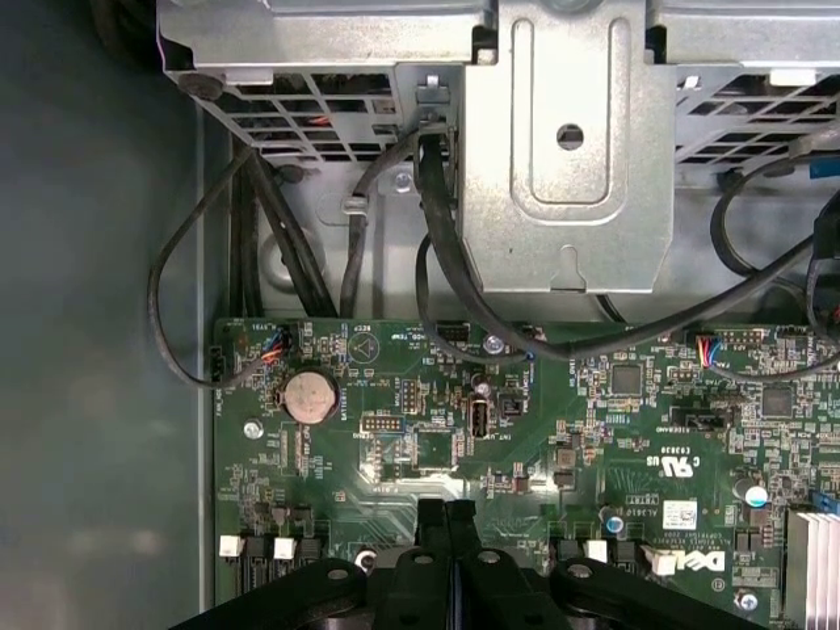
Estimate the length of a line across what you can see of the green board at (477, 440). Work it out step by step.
Real span ~ 23.5 cm
Edge pixels: (215, 399), (808, 492)
Apparent span = sqrt((808 - 215)**2 + (492 - 399)**2) = 600 px
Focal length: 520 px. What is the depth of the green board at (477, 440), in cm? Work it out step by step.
Depth = focal length * real span / apparent span = 520 * 23.5 / 600 = 20.4 cm
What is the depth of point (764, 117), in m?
0.153
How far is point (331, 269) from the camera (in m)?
0.221
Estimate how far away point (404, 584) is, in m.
0.101
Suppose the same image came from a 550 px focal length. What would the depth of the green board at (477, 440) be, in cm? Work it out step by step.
Depth = focal length * real span / apparent span = 550 * 23.5 / 600 = 21.5 cm
